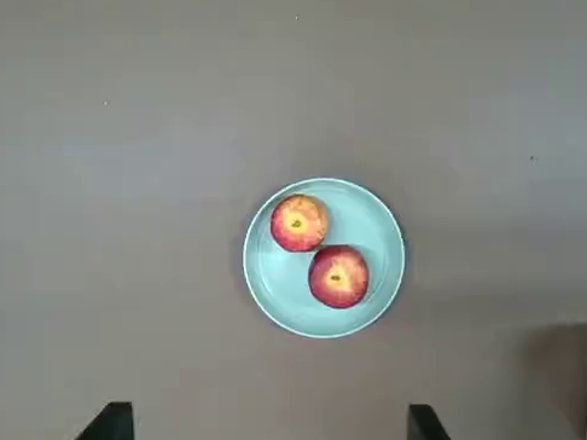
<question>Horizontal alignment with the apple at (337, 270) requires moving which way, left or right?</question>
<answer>right</answer>
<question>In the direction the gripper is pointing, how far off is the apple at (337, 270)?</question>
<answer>38.3 centimetres</answer>
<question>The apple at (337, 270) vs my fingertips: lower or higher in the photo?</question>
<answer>higher</answer>
